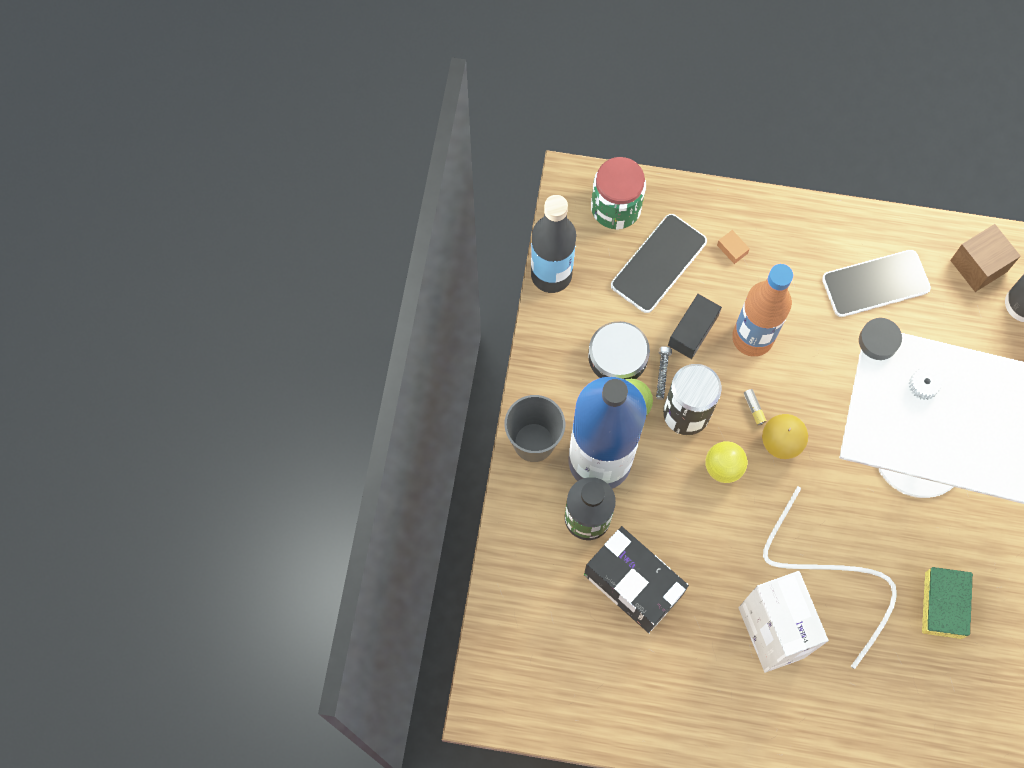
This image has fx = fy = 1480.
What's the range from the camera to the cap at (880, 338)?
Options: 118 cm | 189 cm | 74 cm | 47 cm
189 cm
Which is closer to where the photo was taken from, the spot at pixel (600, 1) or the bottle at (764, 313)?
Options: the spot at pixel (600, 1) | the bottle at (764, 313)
the bottle at (764, 313)
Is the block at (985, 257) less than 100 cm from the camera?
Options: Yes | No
No
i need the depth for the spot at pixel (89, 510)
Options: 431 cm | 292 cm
292 cm
